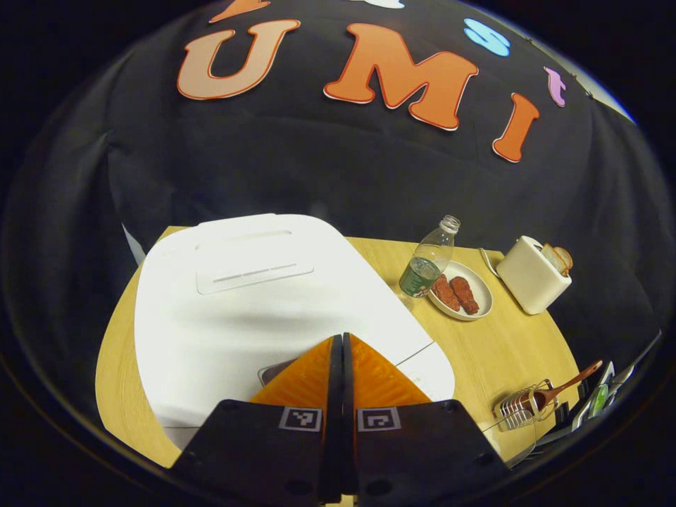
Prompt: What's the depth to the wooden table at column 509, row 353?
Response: 332 millimeters

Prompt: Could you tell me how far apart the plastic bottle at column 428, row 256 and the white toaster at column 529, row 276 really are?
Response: 422 millimeters

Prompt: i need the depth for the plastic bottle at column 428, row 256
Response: 310 millimeters

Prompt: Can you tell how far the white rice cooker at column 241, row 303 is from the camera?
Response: 160 millimeters

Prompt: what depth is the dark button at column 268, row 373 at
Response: 120 millimeters

